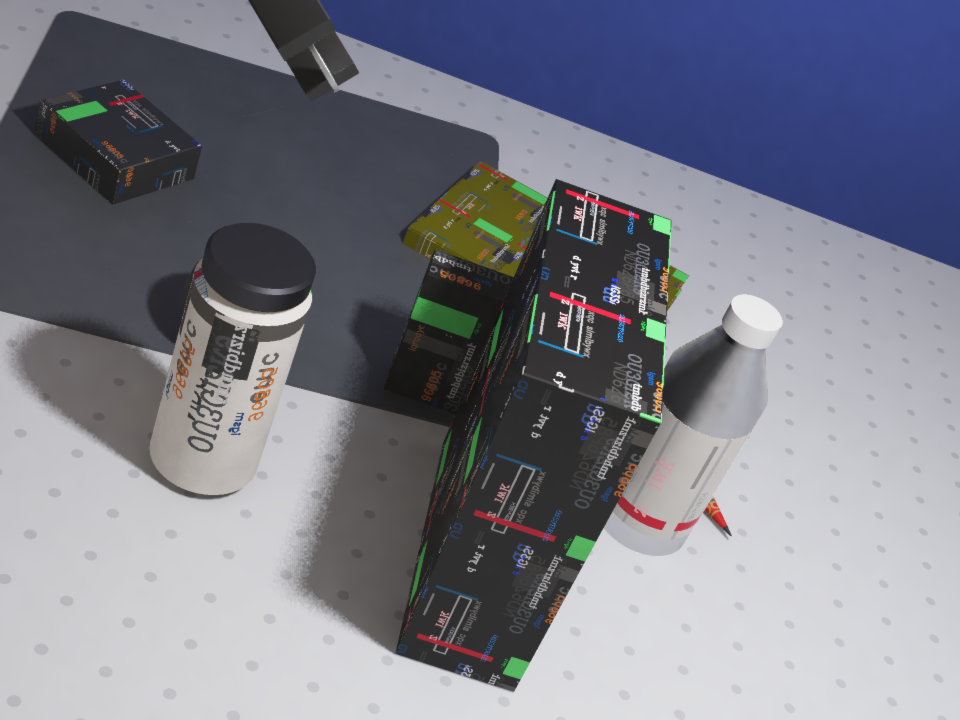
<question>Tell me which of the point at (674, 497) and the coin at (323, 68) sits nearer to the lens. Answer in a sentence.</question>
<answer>Out of the point at (674, 497) and the coin at (323, 68), closest to the camera is the coin at (323, 68).</answer>
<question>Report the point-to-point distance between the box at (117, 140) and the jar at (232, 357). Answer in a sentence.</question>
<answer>The box at (117, 140) and the jar at (232, 357) sit about 29.6 cm from each other.</answer>
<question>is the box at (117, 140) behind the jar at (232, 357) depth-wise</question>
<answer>yes</answer>
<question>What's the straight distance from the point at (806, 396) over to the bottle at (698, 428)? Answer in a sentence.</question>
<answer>A string stretched from the point at (806, 396) to the bottle at (698, 428) would measure 26.4 cm.</answer>
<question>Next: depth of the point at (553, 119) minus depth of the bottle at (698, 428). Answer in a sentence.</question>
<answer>The point at (553, 119) is farther from the camera than the bottle at (698, 428) by 42.3 cm.</answer>
